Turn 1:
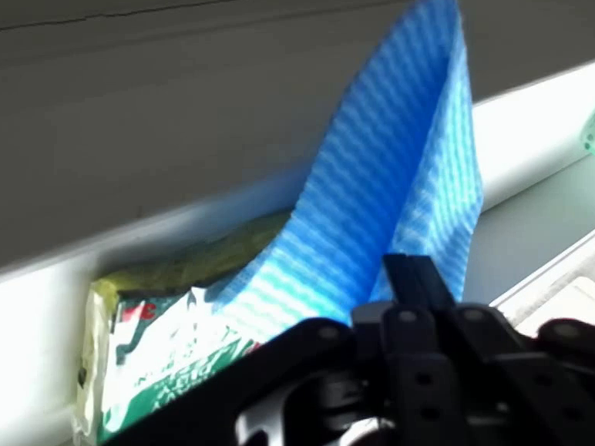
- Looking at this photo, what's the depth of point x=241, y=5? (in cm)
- Depth: 36.9 cm.
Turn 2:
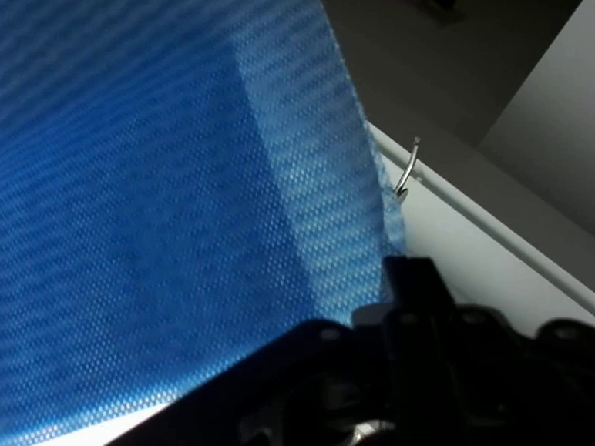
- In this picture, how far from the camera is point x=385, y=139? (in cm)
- It's 51.3 cm away.
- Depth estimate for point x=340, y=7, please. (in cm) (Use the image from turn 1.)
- Roughly 41.1 cm from the viewpoint.
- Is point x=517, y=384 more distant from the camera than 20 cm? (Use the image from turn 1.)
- No.
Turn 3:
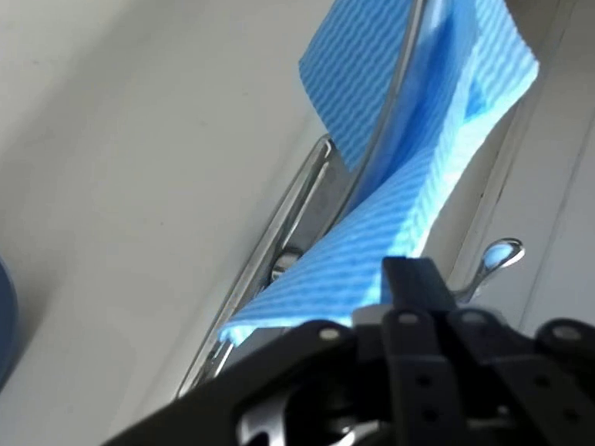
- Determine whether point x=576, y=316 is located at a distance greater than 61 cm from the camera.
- No.
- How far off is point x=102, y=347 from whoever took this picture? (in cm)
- That's 40.8 cm.
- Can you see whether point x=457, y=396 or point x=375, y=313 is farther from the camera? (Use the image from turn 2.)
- point x=375, y=313
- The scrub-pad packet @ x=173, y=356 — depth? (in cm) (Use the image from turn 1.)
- 20.2 cm from the camera.
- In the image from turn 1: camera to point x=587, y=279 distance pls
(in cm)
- Somewhere near 54.7 cm.
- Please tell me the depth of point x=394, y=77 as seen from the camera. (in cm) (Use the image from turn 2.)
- Maybe 62.9 cm.
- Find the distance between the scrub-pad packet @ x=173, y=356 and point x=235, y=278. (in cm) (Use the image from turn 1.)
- 3.6 cm or so.
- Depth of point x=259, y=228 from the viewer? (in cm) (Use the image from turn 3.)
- About 43.0 cm from the camera.
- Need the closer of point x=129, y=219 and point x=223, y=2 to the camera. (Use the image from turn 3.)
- Point x=129, y=219 is the nearer one.
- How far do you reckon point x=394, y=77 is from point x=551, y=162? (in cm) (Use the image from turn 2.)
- 19.1 cm or so.
